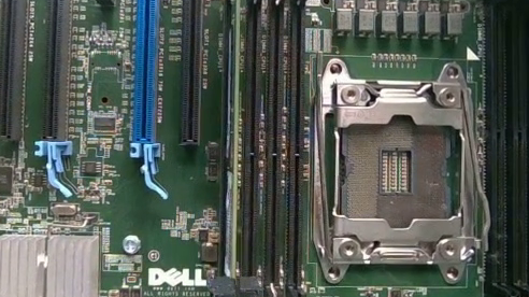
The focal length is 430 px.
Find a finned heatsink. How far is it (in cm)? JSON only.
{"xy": [43, 283], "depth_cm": 18.7}
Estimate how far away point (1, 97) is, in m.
0.188
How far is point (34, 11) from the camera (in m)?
0.199
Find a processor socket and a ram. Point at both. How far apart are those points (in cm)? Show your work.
Processor socket: pixel (398, 160), depth ≈ 19.8 cm
Ram: pixel (234, 133), depth ≈ 18.4 cm
Gap across the image ≈ 7.9 cm
Depth gap = 19.8 − 18.4 = 1.4 cm
Distance = √(gap across the image² + depth gap²) = √(7.9² + 1.4²) = 8.0 cm
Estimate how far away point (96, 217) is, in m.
0.195
